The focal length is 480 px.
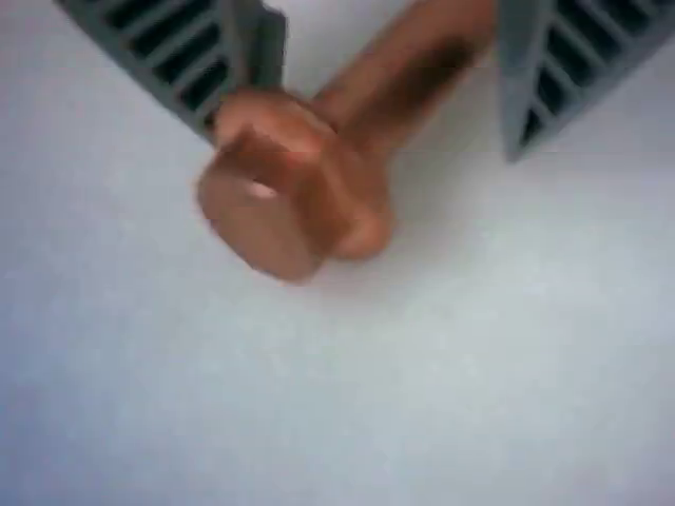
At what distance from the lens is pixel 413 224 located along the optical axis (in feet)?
0.39

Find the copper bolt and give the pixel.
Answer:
(305,185)
